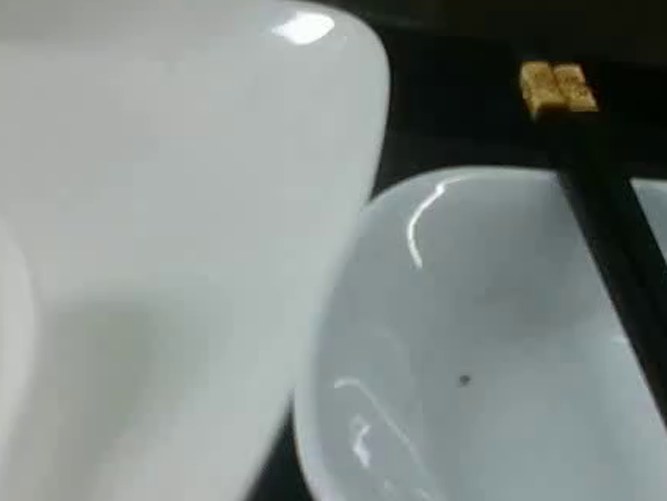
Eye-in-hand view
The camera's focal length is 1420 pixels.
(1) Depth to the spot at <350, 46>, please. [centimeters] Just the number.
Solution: 37.2
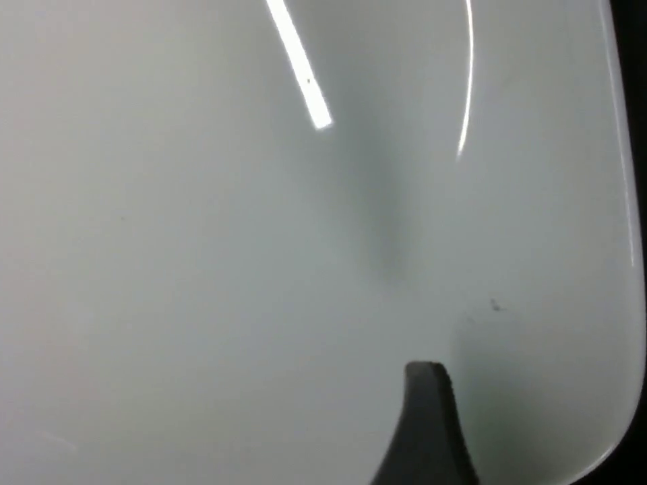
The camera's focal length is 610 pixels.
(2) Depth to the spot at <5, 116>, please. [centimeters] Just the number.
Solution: 17.1
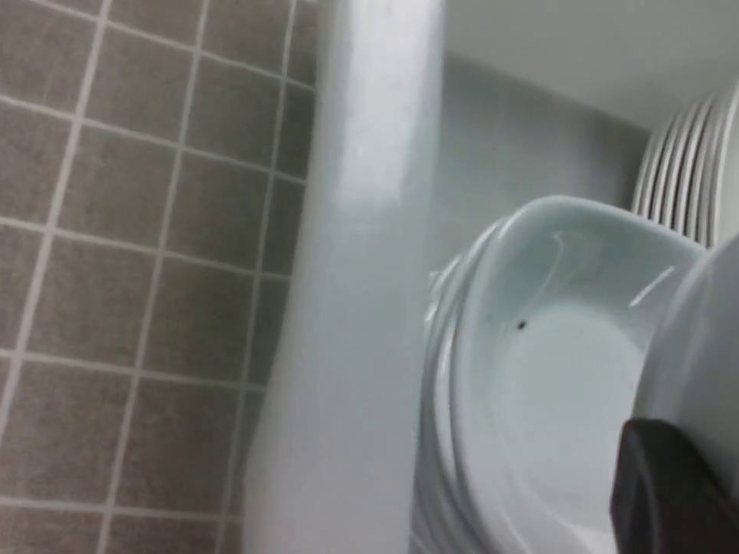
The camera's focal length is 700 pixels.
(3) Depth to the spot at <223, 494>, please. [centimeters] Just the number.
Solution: 30.1
